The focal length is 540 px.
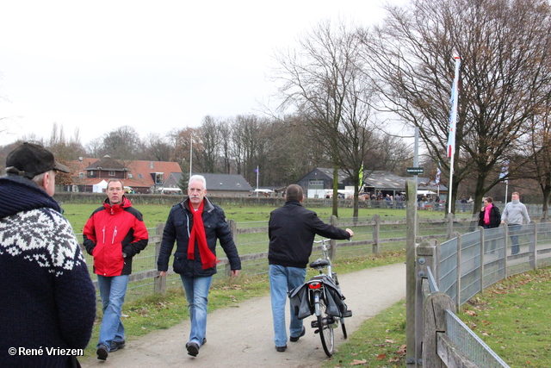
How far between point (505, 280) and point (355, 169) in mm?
16472

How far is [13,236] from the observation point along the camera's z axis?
2412 millimetres

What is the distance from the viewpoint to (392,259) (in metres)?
16.4

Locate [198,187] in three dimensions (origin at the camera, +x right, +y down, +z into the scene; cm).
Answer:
(-88, 4, 615)

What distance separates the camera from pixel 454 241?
8297mm

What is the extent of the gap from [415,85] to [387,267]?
1196 cm

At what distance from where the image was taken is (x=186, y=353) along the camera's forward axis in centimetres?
621

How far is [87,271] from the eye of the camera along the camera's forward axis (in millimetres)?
2629

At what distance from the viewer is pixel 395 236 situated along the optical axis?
61.9ft

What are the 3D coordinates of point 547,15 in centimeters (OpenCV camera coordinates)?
(1119, -693, 2216)

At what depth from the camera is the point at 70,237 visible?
252 cm

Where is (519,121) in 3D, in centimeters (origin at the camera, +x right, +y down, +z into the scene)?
(1047, -266, 2314)

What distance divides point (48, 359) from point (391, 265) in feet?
44.7

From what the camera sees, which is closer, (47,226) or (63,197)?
(47,226)

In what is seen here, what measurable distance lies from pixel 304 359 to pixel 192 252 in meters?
1.75

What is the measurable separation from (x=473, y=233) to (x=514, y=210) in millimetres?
6649

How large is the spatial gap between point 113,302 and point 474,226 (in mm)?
18324

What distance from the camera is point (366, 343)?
673 cm

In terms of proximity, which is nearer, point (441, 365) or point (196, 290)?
point (441, 365)

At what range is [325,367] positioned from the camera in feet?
18.9

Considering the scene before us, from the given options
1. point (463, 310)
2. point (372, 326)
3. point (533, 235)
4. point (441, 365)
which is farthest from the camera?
point (533, 235)

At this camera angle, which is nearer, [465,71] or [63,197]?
[465,71]

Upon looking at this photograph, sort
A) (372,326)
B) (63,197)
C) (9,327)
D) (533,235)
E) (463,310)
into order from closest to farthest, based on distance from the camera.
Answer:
(9,327)
(372,326)
(463,310)
(533,235)
(63,197)
